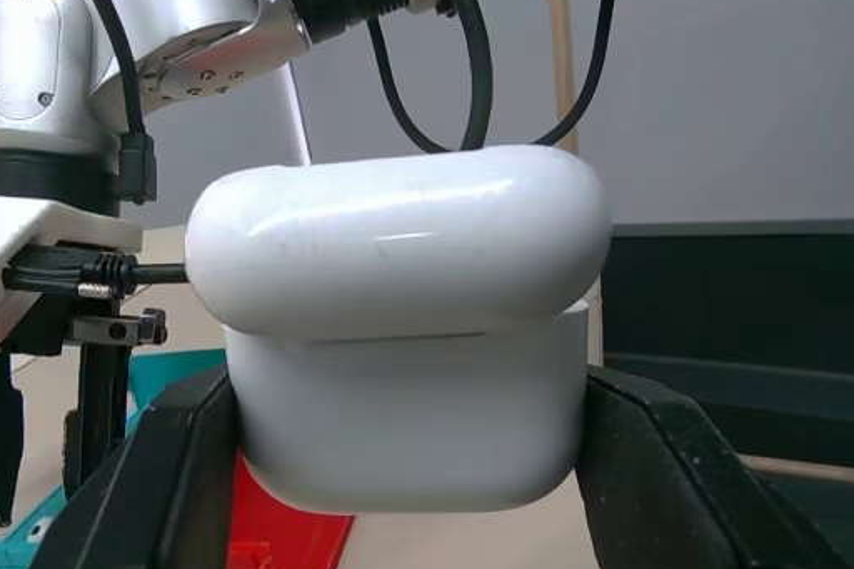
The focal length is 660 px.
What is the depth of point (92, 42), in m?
0.211
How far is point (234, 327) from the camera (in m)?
0.080
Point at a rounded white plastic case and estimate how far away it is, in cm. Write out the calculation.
Pixel: (404, 361)
Opposite edges: (227, 352), (585, 320)
Size in the image = sqrt((585 - 227)^2 + (352 - 320)^2) = 359 px
True size: about 4.7 cm
Depth = focal length * true size / size in the image = 660 * 4.7 / 359 = 8.6 cm
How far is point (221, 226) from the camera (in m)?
0.074
